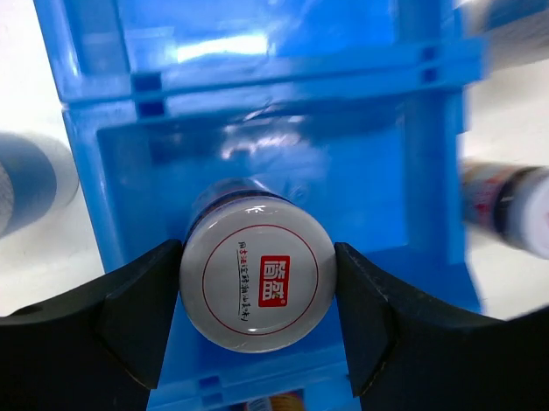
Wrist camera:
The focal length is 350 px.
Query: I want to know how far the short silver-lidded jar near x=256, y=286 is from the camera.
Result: ~12.7 cm.
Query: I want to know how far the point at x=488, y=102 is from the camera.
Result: ~30.9 cm.
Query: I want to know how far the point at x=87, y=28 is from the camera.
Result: ~15.3 cm.
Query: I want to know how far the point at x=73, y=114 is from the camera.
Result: ~14.7 cm.
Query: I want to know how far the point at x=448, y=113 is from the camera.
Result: ~24.1 cm.
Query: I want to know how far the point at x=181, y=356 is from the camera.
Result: ~19.0 cm.
